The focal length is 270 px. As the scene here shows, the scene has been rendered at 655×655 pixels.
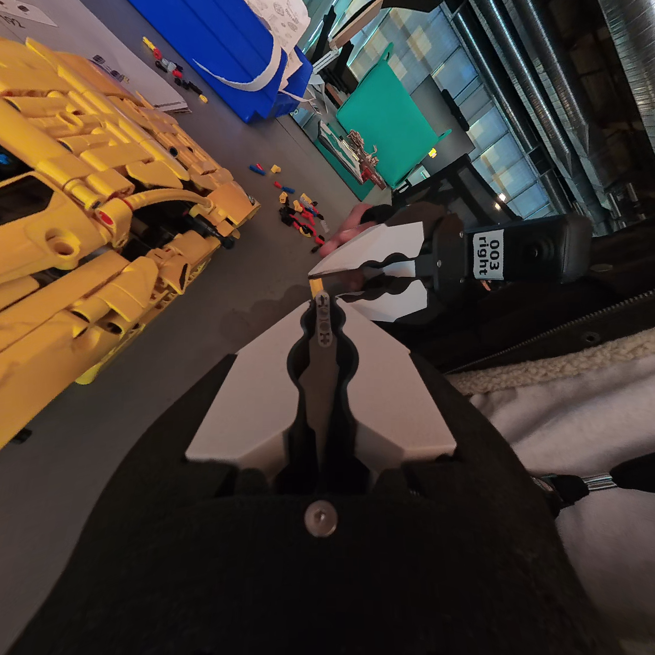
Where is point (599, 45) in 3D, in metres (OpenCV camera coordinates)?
(3.269, -3.384, 3.302)

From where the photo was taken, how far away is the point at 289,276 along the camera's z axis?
0.278 metres

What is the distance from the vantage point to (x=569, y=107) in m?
3.883

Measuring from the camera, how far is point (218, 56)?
357 millimetres

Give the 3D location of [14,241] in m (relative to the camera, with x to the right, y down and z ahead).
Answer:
(-0.087, -0.024, 0.076)

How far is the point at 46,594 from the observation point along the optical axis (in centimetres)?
8.6

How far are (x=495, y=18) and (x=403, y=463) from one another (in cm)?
643.8

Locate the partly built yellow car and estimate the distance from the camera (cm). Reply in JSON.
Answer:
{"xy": [88, 212], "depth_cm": 9.5}

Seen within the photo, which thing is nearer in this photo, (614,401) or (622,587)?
(622,587)

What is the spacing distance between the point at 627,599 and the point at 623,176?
6287 mm

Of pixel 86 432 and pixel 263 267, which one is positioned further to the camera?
pixel 263 267

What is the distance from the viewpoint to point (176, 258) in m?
0.135

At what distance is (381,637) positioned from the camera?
38 mm

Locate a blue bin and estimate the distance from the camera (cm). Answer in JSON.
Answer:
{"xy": [230, 53], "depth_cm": 35.3}

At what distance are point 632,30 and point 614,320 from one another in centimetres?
394.1

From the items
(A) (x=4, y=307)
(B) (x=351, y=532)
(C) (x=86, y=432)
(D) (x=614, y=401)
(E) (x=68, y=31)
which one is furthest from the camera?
(E) (x=68, y=31)

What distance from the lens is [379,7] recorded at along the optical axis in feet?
3.627

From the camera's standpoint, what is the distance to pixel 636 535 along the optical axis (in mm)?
167

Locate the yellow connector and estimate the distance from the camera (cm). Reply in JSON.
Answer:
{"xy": [315, 285], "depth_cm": 15.8}

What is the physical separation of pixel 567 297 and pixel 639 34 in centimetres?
388.7
